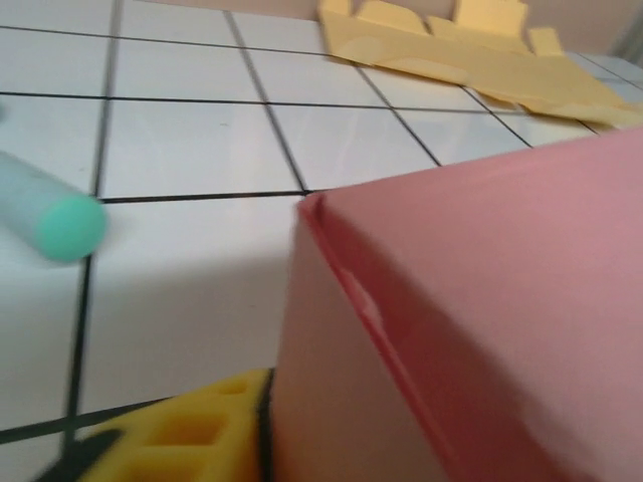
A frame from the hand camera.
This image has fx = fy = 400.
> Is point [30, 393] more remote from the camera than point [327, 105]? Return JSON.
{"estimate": false}
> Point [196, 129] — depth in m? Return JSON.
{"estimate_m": 0.236}
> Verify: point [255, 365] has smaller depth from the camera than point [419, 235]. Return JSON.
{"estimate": false}
